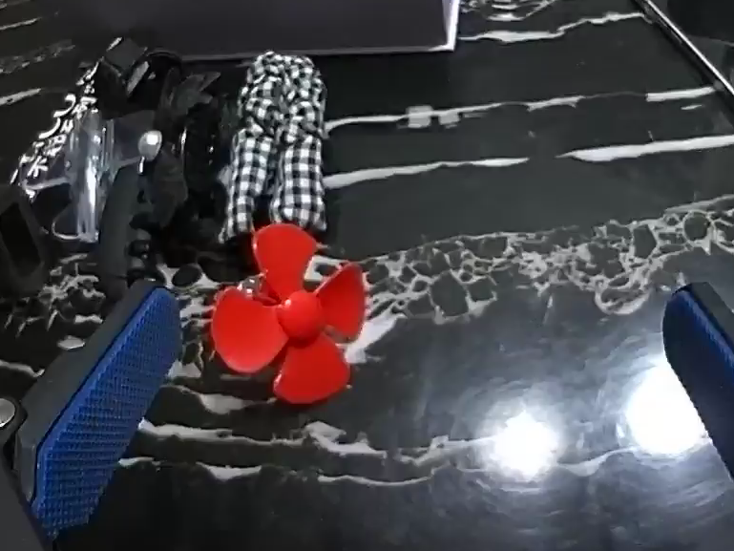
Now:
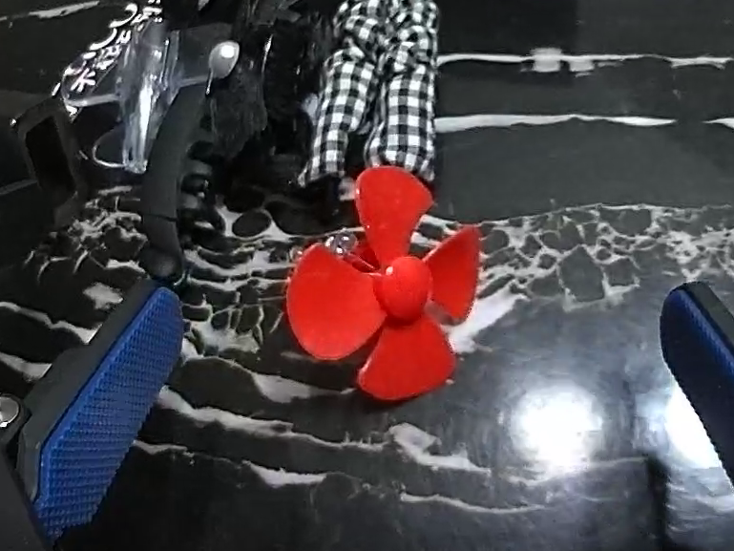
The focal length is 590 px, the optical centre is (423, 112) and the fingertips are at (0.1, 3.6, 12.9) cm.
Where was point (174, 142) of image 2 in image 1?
[118, 214]
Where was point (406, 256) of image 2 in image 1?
[299, 291]
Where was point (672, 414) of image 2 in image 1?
[532, 400]
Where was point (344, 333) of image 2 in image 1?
[256, 354]
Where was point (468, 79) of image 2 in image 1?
[352, 140]
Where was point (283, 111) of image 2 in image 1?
[201, 184]
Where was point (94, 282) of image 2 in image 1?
[66, 335]
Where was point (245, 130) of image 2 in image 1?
[172, 202]
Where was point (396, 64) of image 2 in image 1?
[289, 136]
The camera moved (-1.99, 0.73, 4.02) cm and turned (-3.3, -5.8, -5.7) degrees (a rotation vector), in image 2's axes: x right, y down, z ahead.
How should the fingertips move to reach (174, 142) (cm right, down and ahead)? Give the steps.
Same point in image 1: (118, 214)
Lens distortion: too large to triangulate
Estimated depth ≈ 17.9 cm
Right of the camera ≈ -8.1 cm
Down from the camera ≈ 1.0 cm
Offset = (right, down, depth) - fingertips = (-8.1, 1.0, 17.9) - (0.1, 3.6, 12.9) = (-8.2, -2.6, 5.0) cm
Between the fingers? no
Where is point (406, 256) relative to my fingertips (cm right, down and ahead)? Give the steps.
Same point in image 1: (299, 291)
Lens distortion: too large to triangulate
Estimated depth ≈ 12.9 cm
Right of the camera = (x - centre x) × depth / focal length = (406 - 423) × 12.9 / 590 = -0.4 cm
Down from the camera = (y - centre y) × depth / focal length = (256 - 112) × 12.9 / 590 = 3.1 cm
Offset = (right, down, depth) - fingertips = (-0.4, 3.1, 12.9) - (0.1, 3.6, 12.9) = (-0.5, -0.5, 0.0) cm
Between the fingers? yes
